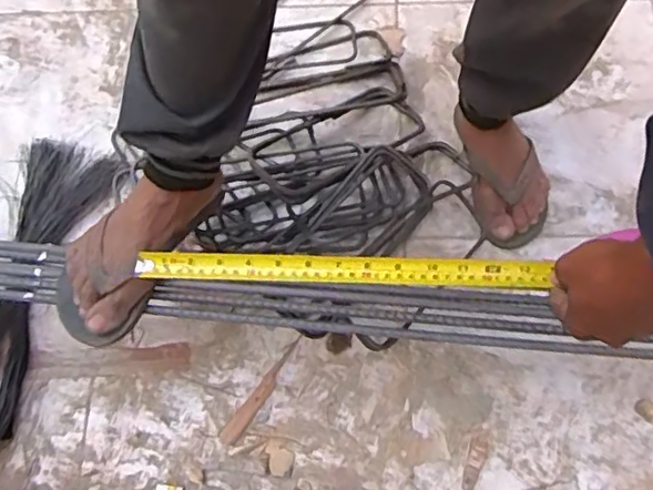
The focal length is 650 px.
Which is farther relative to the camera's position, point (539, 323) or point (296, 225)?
point (296, 225)

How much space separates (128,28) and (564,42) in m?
0.702

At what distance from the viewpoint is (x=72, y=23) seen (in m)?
1.058

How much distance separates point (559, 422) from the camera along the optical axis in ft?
2.553

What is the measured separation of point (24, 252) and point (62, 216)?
0.611 feet

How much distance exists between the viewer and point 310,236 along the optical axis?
844 mm

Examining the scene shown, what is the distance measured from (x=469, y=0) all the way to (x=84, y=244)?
0.705 m

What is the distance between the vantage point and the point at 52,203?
3.001 feet

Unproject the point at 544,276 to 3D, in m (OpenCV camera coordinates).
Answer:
(0.181, 0.026, 0.527)

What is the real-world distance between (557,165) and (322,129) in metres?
0.342

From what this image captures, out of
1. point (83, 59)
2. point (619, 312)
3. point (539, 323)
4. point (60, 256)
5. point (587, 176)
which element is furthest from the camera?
point (83, 59)

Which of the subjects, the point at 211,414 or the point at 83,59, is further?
the point at 83,59

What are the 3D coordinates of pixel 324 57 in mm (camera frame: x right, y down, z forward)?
(-3, -287, 989)

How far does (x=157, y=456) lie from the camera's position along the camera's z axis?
31.38 inches

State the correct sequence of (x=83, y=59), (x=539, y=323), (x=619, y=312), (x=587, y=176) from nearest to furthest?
(x=619, y=312) < (x=539, y=323) < (x=587, y=176) < (x=83, y=59)

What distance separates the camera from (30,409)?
0.832 m

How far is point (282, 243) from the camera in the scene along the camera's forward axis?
0.822 meters

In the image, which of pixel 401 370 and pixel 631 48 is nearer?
pixel 401 370

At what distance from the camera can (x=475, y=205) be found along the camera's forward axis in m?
0.874

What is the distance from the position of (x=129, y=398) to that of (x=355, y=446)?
29.0cm

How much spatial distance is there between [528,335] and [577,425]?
19.4cm

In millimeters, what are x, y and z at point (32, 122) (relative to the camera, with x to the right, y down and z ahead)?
(-433, -181, 981)

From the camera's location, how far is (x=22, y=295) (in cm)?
73.5
